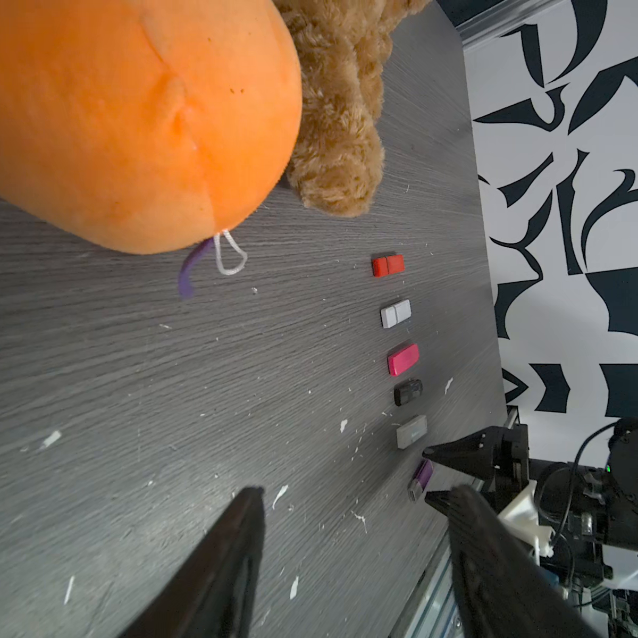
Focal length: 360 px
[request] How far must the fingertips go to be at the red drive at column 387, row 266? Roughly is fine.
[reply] 0.28m
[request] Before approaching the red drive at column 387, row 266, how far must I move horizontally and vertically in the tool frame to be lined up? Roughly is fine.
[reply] right by 0.04m, down by 0.04m
